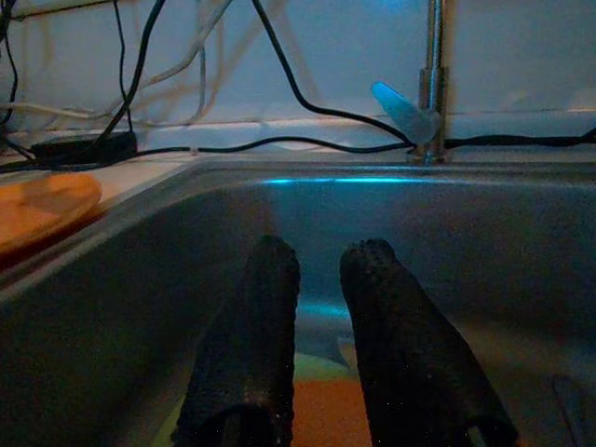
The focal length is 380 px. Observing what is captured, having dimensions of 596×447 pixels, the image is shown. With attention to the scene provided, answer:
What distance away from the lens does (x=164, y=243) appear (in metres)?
0.335

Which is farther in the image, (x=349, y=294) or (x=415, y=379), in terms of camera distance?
(x=349, y=294)

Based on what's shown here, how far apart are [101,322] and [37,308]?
0.159 ft

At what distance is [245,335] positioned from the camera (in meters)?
0.064

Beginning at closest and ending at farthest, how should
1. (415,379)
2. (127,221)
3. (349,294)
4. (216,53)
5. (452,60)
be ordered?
(415,379) → (349,294) → (127,221) → (452,60) → (216,53)

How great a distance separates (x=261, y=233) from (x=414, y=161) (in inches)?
6.73

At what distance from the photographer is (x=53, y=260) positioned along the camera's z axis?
0.254 meters

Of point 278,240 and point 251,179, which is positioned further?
point 251,179

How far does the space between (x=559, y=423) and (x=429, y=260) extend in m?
0.160

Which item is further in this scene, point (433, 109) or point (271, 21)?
point (271, 21)

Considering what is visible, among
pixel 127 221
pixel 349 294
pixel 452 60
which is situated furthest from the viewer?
pixel 452 60

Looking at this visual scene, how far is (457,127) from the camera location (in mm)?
398

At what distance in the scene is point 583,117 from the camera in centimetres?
36.0

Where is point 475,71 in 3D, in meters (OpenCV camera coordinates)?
(0.184, -0.152, 0.378)

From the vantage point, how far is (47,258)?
0.253m

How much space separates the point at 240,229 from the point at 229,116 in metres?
0.179

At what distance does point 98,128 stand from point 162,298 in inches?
13.37

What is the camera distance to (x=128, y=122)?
1.705 feet

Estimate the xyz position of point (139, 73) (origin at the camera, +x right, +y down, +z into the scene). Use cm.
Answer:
(-17.5, -16.3, 41.2)

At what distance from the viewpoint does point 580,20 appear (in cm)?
33.7

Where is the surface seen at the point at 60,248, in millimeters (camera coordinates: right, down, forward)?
(-167, 21, 261)

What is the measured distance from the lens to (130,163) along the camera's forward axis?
487mm

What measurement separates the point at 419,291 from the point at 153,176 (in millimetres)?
401
